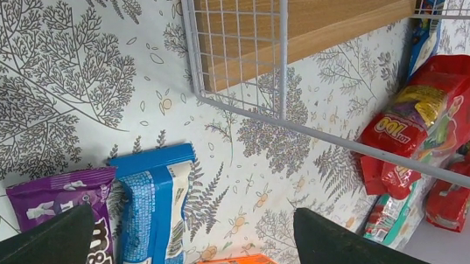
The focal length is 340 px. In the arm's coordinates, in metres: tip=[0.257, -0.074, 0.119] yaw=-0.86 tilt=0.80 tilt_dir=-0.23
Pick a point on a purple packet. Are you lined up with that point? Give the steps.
Purple packet: at (38, 199)
Spot straight below the gripper: (93, 148)
Offset right in the picture ≈ -0.041 m
Offset up in the picture ≈ -0.017 m
Picture right, in the arm's axes = (cos(yaw), sin(yaw)) = (cos(-0.86), sin(-0.86)) = (0.652, -0.758)
Picture up, in the arm's axes = (-sin(yaw), cos(yaw)) = (0.758, 0.652)
Move = offset right × picture right + offset up × picture up = -0.041 × (0.652, -0.758) + (-0.017) × (0.758, 0.652) = (-0.040, 0.020) m
Target = tip + move = (0.257, -0.074) + (-0.040, 0.020) = (0.217, -0.054) m
Length of the move = √((-0.040)² + 0.020²) = 0.045 m
Lined up (within 0.02 m)? 0.045 ≥ 0.02, so no
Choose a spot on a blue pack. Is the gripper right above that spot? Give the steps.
Blue pack: at (152, 177)
Spot straight below the gripper: (93, 148)
Offset right in the picture ≈ 0.032 m
Offset up in the picture ≈ -0.023 m
Picture right, in the arm's axes = (cos(yaw), sin(yaw)) = (cos(-0.86), sin(-0.86)) = (0.652, -0.758)
Picture up, in the arm's axes = (-sin(yaw), cos(yaw)) = (0.758, 0.652)
Move = offset right × picture right + offset up × picture up = 0.032 × (0.652, -0.758) + (-0.023) × (0.758, 0.652) = (0.003, -0.039) m
Target = tip + move = (0.257, -0.074) + (0.003, -0.039) = (0.260, -0.113) m
Length of the move = √(0.003² + (-0.039)²) = 0.039 m
Lined up (within 0.02 m)? 0.039 ≥ 0.02, so no
